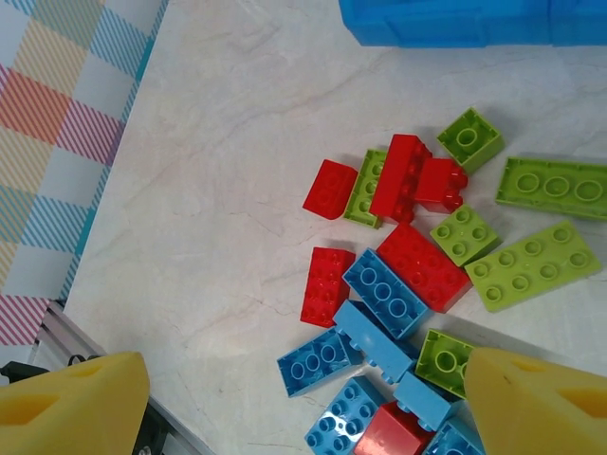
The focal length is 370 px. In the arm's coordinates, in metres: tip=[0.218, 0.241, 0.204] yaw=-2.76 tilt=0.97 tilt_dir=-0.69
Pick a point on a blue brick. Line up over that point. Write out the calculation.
Blue brick: pixel (389, 298)
Where the gripper would land: (476, 362)
Offset right in the image ≈ -0.047 m
Offset up in the image ≈ 0.045 m
Image right, in the arm's axes = (cos(yaw), sin(yaw)) = (cos(-2.76), sin(-2.76)) = (-0.928, -0.372)
Image up, in the arm's axes = (-sin(yaw), cos(yaw)) = (0.372, -0.928)
Move = offset right × image right + offset up × image up = -0.047 × (-0.928, -0.372) + 0.045 × (0.372, -0.928) = (0.060, -0.024) m
Target = tip + move = (0.218, 0.241) + (0.060, -0.024) = (0.278, 0.217) m
Distance to move = √(0.060² + (-0.024)²) = 0.065 m
Lined up already (within 0.02 m)? 0.065 ≥ 0.02, so no
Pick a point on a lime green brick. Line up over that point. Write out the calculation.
Lime green brick: pixel (553, 258)
Where the gripper would land: (476, 362)
Offset right in the image ≈ 0.056 m
Offset up in the image ≈ 0.056 m
Image right, in the arm's axes = (cos(yaw), sin(yaw)) = (cos(-2.76), sin(-2.76)) = (-0.928, -0.372)
Image up, in the arm's axes = (-sin(yaw), cos(yaw)) = (0.372, -0.928)
Move = offset right × image right + offset up × image up = 0.056 × (-0.928, -0.372) + 0.056 × (0.372, -0.928) = (-0.031, -0.073) m
Target = tip + move = (0.218, 0.241) + (-0.031, -0.073) = (0.187, 0.168) m
Distance to move = √((-0.031)² + (-0.073)²) = 0.079 m
Lined up already (within 0.02 m)? 0.079 ≥ 0.02, so no
